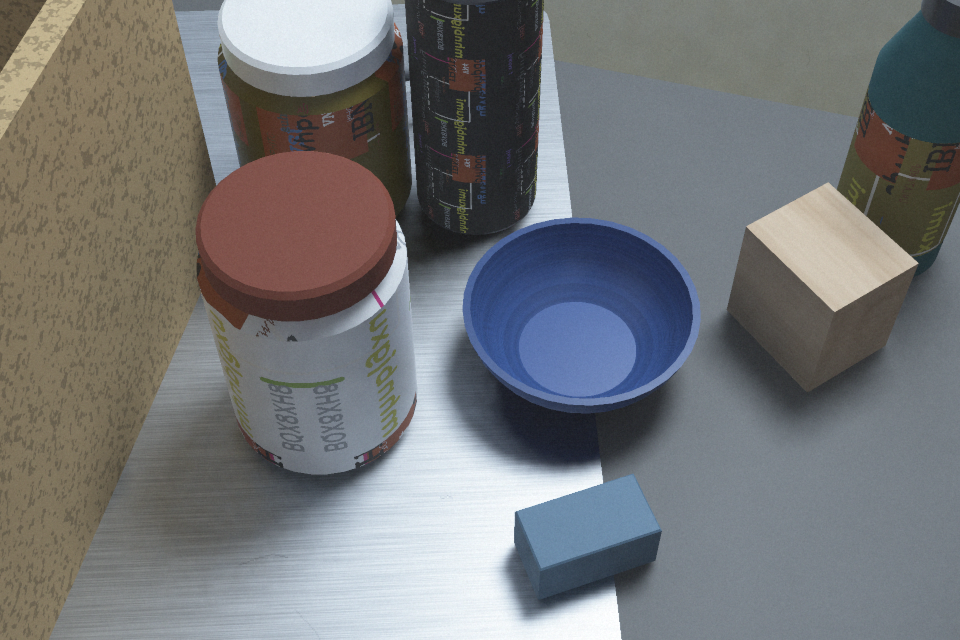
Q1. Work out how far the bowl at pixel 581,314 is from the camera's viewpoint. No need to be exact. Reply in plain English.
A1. It's about 54 cm away.

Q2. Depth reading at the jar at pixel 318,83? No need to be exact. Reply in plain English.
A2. About 50 cm from the camera.

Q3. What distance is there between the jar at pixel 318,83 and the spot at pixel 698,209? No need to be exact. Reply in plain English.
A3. Roughly 19 cm.

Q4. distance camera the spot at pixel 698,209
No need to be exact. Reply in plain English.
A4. It's roughly 59 cm from the lens.

